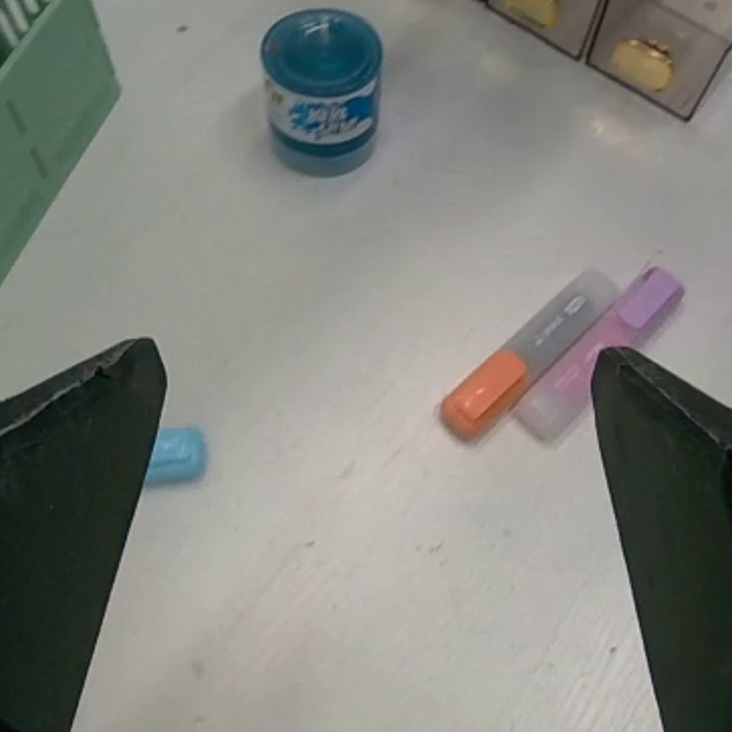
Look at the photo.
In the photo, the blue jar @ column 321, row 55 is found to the left of the gripper.
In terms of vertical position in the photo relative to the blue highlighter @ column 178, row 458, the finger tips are further up.
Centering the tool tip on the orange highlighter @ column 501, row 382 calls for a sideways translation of 5.2 cm right.
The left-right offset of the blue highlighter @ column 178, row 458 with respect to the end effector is 9.6 cm left.
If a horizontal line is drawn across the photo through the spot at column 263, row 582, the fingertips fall above it.
